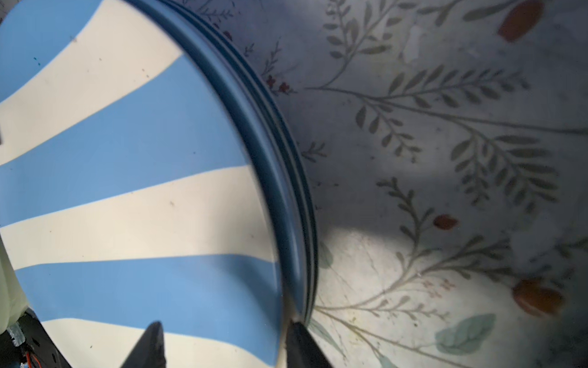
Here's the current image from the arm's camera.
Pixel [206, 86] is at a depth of 8.5cm.
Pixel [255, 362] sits 10.9cm from the camera.
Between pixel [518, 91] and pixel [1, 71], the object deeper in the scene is pixel [1, 71].
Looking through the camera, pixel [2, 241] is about 16.9cm away.
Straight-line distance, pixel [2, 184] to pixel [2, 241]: 4.1cm.
